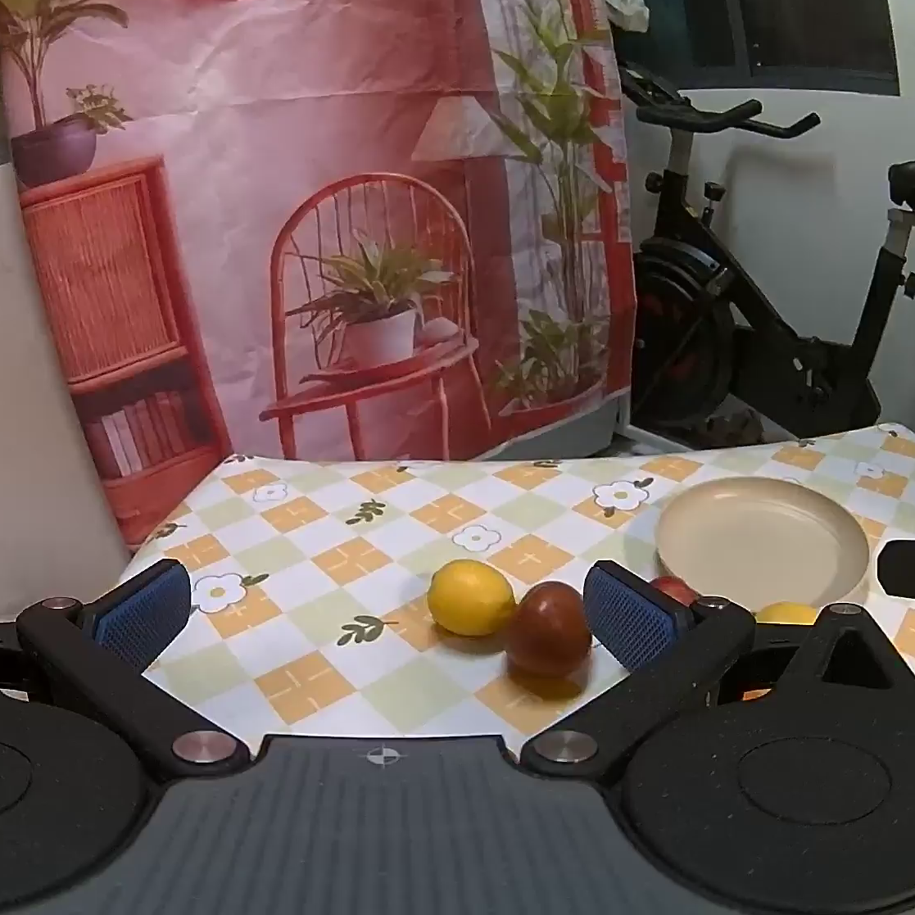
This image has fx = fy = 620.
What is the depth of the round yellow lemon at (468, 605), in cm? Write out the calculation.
Actual span: about 5.6 cm
Endpoints: (459, 635), (483, 562)
Span in pixels = sqrt((483 - 459)^2 + (635 - 562)^2) = 77 px
Depth = focal length * actual span / span in pixels = 620 * 5.6 / 77 = 45.1 cm
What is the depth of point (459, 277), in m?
1.139
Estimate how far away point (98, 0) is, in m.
0.657
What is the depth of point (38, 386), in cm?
105.2
